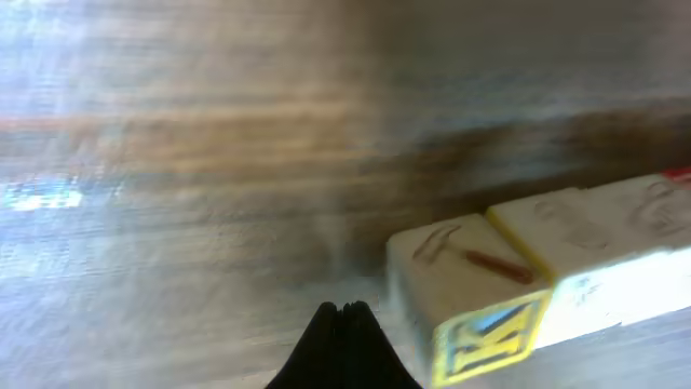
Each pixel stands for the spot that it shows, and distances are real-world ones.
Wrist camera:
range the point at (461, 271) to the point at (26, 323) = 110 mm
range the point at (640, 333) to the point at (390, 72) = 210 mm
range the point at (288, 175) to the point at (257, 228) = 17 mm
depth to the point at (461, 271) = 88 mm
the point at (288, 175) vs the point at (640, 333) closest = The point at (288, 175)
